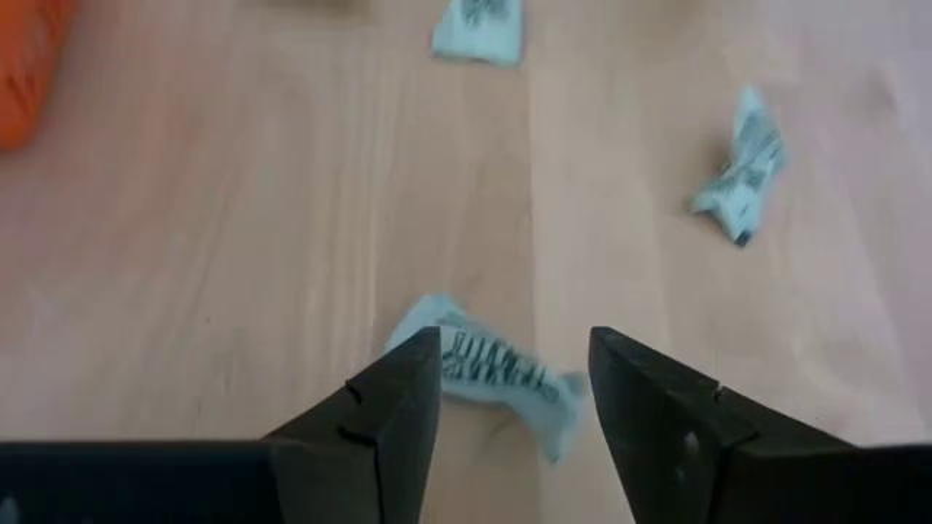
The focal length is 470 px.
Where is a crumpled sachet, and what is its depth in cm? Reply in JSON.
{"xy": [488, 363], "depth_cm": 12.4}
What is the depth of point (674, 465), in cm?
7.0
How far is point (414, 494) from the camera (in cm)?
8.0
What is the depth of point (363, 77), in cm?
16.4
